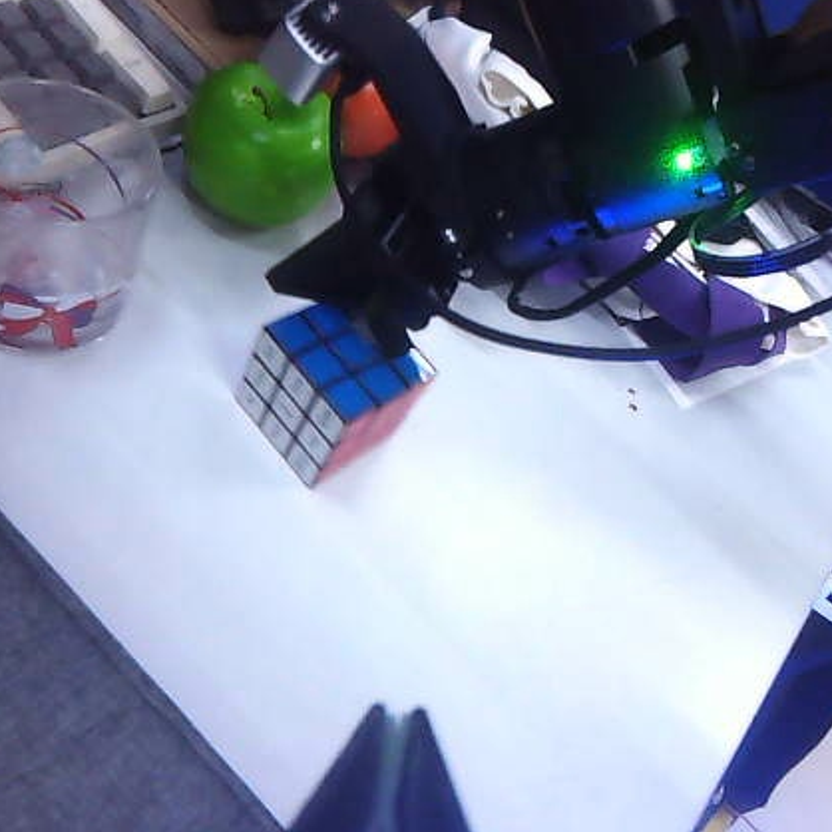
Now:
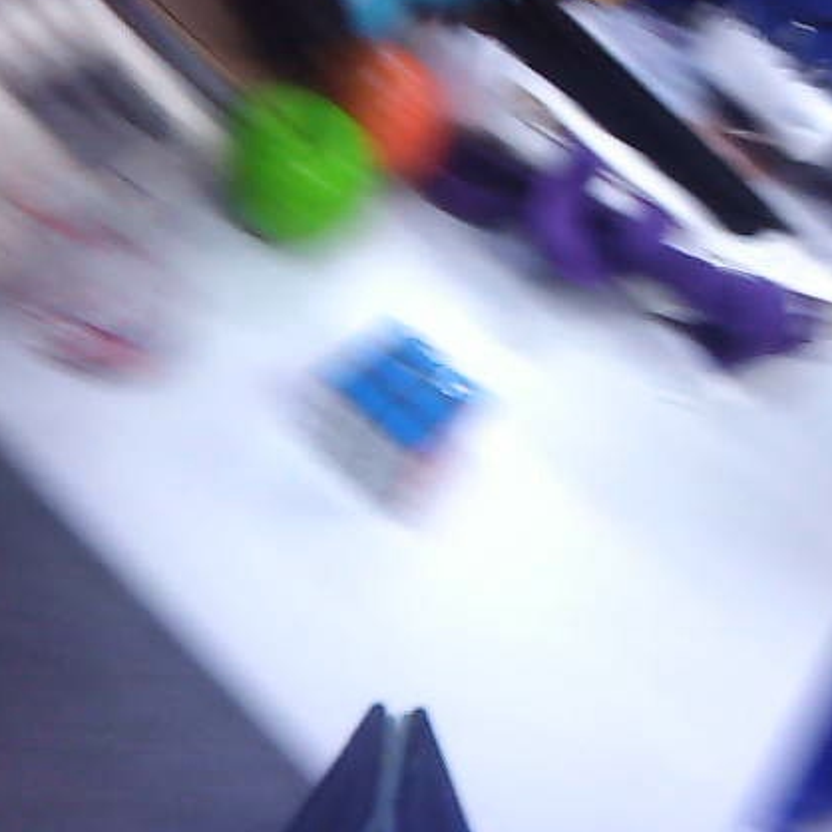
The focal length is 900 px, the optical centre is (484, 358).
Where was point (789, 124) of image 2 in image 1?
hidden
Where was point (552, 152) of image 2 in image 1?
hidden
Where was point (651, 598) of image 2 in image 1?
[601, 606]
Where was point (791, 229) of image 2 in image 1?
[753, 237]
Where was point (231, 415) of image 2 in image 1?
[166, 394]
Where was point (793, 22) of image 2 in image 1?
hidden
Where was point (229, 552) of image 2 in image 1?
[157, 542]
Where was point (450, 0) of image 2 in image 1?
out of view
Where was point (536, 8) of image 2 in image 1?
out of view
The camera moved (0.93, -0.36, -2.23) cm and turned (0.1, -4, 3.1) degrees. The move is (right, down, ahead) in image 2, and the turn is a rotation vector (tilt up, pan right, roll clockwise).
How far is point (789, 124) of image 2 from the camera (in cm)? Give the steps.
Same point in image 1: hidden, so can't triangulate
Depth by eye ≈ 60.2 cm
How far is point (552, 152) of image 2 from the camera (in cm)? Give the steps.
Same point in image 1: hidden, so can't triangulate
Depth by eye ≈ 53.4 cm
